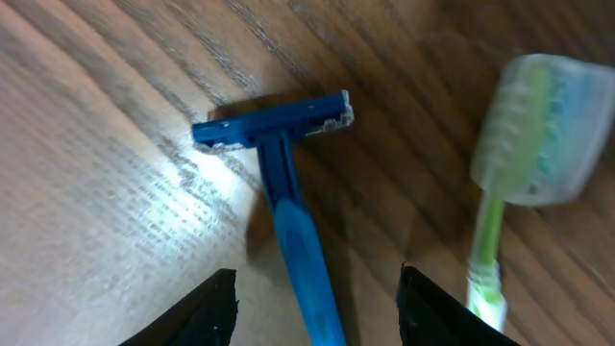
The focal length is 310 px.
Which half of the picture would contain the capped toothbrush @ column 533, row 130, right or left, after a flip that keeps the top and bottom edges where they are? left
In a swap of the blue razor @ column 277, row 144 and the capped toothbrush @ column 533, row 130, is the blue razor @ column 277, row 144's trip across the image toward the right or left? right
